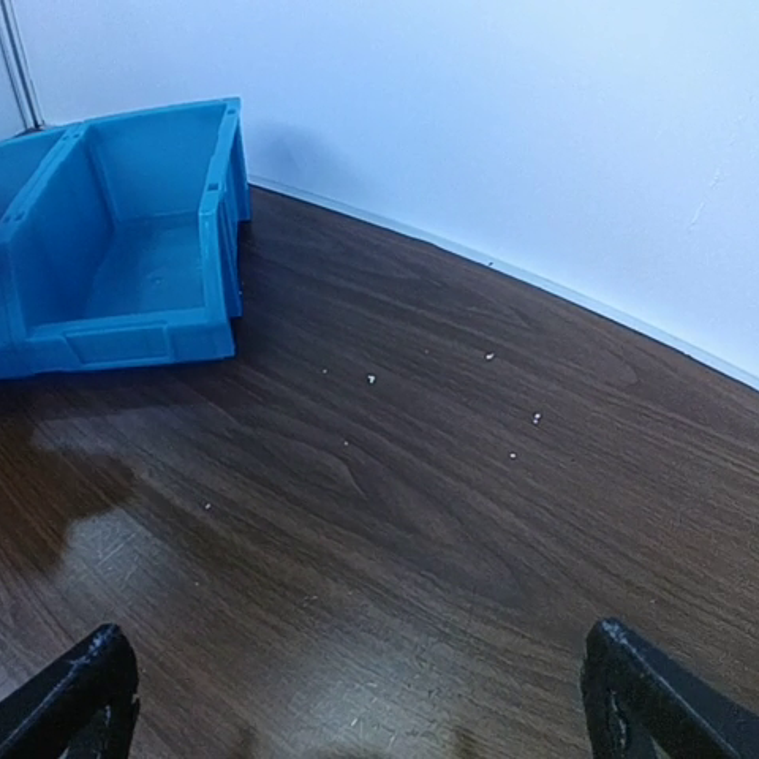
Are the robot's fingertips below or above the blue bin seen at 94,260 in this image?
Below.
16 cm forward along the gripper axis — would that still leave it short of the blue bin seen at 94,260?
Yes.
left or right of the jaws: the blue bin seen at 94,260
Left.
